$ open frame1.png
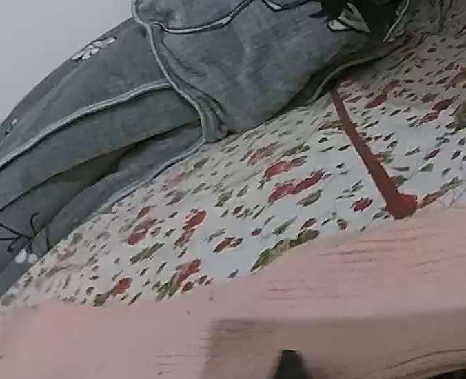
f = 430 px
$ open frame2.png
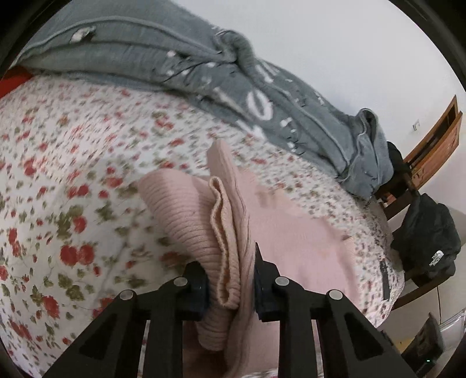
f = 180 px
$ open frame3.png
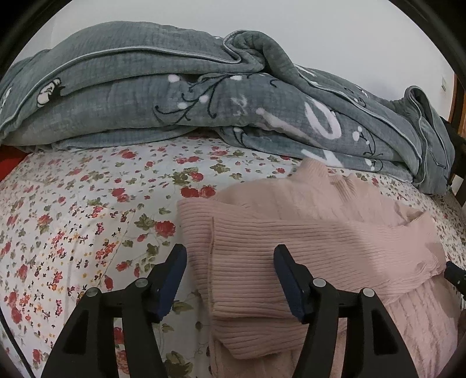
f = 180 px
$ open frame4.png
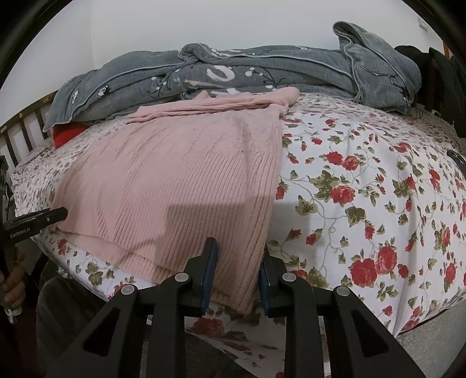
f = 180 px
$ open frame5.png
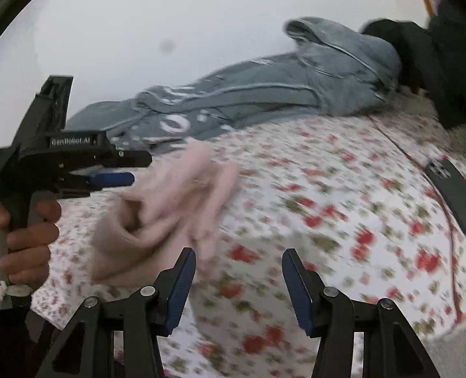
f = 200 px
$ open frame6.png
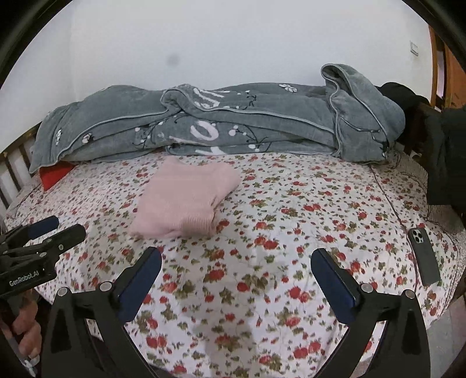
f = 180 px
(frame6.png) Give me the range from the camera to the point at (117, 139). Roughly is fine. Around 553 millimeters.
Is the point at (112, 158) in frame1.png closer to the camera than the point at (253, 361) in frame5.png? Nope.
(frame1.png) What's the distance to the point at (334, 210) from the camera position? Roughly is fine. Around 219 millimeters.
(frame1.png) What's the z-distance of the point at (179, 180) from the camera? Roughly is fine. Around 441 millimeters.
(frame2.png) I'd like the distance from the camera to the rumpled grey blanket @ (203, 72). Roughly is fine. Around 337 millimeters.
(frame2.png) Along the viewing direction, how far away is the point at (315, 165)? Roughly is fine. Around 572 millimeters.
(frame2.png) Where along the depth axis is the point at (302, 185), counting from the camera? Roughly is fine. Around 448 millimeters.
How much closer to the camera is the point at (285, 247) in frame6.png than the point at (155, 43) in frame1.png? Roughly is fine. 193 millimeters.
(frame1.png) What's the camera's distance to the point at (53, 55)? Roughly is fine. Around 770 millimeters.
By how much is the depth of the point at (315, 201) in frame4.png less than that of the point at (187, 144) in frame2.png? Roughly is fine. 200 millimeters.
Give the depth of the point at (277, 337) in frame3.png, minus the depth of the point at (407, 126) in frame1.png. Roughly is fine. -196 millimeters.
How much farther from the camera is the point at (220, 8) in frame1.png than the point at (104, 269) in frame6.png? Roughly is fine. 180 millimeters.
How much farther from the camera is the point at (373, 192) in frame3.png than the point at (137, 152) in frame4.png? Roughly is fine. 58 millimeters.
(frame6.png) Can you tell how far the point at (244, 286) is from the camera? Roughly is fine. Around 240 millimeters.
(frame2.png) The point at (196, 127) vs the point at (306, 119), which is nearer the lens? The point at (196, 127).
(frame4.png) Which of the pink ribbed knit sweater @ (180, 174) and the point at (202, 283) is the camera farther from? The pink ribbed knit sweater @ (180, 174).
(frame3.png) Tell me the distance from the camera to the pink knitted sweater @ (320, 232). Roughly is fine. Around 140 millimeters.
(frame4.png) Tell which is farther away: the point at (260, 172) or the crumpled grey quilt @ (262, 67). The crumpled grey quilt @ (262, 67).
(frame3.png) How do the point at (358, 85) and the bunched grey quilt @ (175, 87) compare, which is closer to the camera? The bunched grey quilt @ (175, 87).
